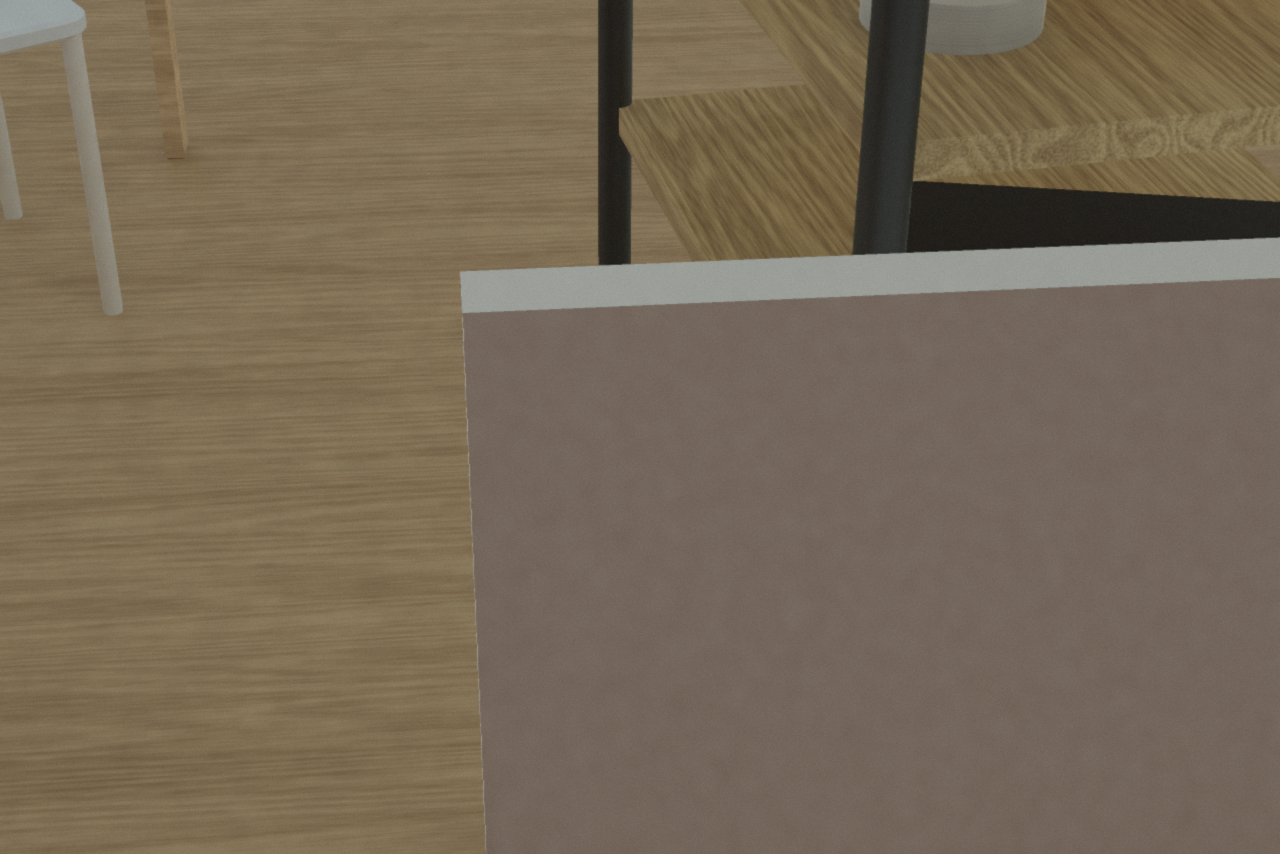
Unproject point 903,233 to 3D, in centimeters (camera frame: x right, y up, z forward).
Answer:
(9.0, 6.6, 67.4)

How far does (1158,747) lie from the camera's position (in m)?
0.551

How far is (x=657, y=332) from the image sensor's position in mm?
461

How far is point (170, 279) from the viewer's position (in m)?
2.994

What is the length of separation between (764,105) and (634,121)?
2.90 inches

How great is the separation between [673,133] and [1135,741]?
0.555 m

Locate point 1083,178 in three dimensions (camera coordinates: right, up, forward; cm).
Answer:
(22.3, 12.5, 99.4)

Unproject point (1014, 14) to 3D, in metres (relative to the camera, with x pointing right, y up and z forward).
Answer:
(0.137, 0.151, 0.724)

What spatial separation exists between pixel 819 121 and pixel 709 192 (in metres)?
0.106

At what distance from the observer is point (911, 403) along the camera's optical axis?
47.9cm

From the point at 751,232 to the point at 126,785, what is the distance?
4.464 feet

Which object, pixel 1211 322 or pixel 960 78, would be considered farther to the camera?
pixel 960 78

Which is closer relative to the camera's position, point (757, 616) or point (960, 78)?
point (757, 616)

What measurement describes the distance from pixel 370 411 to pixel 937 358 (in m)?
2.258

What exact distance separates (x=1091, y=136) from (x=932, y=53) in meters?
0.078

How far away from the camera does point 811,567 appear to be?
503 mm

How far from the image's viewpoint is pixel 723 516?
19.35 inches

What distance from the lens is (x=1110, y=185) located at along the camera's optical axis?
988 millimetres

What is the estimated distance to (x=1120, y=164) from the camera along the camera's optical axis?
1.008 meters

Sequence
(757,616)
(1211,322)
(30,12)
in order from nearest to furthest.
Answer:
(1211,322), (757,616), (30,12)

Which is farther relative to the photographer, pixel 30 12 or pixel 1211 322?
pixel 30 12

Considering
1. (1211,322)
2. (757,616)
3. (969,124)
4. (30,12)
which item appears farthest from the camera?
(30,12)

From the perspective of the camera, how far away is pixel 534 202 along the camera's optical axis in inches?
126.95
